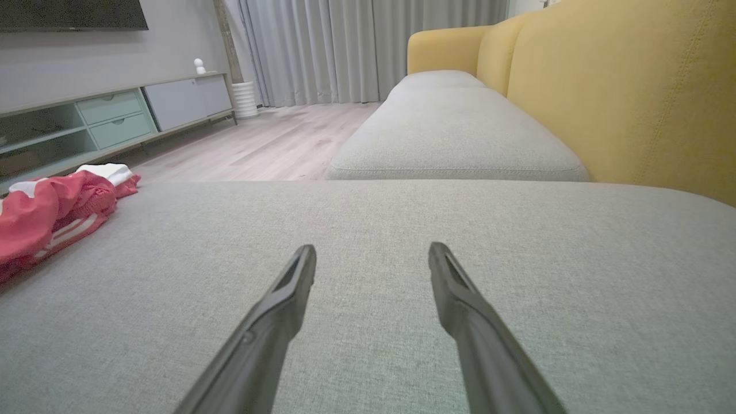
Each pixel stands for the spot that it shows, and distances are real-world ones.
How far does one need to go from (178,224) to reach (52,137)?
1.952m

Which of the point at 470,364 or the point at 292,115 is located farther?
the point at 292,115

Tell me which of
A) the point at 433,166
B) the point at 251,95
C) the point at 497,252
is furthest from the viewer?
the point at 251,95

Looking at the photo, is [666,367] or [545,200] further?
[545,200]

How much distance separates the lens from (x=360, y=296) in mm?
220

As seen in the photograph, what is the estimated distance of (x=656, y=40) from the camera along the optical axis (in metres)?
0.419

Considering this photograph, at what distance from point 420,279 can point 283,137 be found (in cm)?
232.5

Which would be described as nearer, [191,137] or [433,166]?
[433,166]

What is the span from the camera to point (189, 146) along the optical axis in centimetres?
231.4

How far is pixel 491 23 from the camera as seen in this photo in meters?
2.953

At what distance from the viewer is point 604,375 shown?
6.25 inches

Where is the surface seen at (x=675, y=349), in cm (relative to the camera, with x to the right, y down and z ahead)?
(19.2, 7.5, 16.6)

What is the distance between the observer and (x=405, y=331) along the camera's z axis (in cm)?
19.3

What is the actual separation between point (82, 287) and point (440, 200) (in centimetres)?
38.5

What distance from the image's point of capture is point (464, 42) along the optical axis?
232.7 cm

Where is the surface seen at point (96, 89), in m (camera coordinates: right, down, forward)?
(-1.939, -1.002, 1.918)

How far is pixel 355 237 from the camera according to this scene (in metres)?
0.285

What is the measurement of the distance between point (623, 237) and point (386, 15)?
3.706m

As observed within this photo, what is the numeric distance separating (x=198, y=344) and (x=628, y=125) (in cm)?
70.2

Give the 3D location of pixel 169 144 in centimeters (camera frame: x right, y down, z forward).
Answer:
(-174.8, -75.4, 244.3)

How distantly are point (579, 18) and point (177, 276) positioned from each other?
3.337 ft

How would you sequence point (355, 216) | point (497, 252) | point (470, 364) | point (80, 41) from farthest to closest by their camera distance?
point (80, 41) → point (355, 216) → point (497, 252) → point (470, 364)

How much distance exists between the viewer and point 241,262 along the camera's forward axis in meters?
0.266
